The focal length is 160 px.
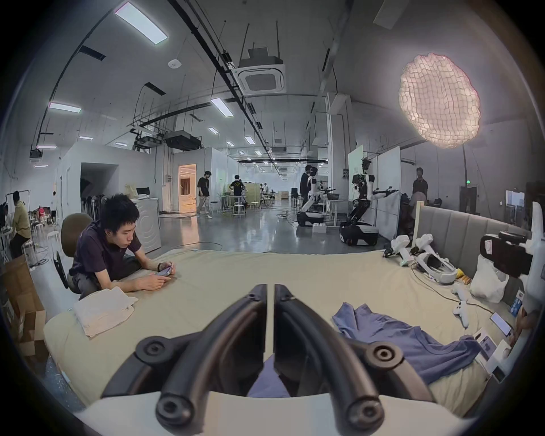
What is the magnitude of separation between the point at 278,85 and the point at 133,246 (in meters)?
3.668

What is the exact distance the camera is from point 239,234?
3441 mm

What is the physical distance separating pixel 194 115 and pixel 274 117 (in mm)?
3578

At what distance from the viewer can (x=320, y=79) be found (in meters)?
3.798

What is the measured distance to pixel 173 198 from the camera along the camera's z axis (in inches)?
253.27

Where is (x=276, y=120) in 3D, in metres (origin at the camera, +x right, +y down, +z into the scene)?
(0.147, -4.562, 6.580)

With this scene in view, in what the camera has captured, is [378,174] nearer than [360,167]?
Yes

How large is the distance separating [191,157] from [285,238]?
595.4 cm

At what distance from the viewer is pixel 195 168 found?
21.464 ft

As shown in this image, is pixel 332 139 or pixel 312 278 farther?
pixel 332 139

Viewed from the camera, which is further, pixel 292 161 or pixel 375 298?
pixel 292 161

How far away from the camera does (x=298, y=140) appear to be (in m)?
7.312

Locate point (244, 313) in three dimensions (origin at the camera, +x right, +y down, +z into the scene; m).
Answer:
(-0.015, 0.049, 0.073)

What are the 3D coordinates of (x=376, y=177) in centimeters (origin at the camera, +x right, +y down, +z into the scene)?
(231.1, -92.4, 305.2)

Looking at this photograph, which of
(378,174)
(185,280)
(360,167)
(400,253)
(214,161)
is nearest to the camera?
(185,280)

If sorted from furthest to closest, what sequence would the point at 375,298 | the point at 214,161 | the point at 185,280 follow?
1. the point at 214,161
2. the point at 185,280
3. the point at 375,298

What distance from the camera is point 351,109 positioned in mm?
4890

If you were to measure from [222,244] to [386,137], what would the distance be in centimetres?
776.3

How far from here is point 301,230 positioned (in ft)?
12.371

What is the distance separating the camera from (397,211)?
2.287m

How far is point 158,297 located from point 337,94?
488.9 cm

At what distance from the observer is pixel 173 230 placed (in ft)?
11.808

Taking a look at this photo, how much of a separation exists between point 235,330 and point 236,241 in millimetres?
2975
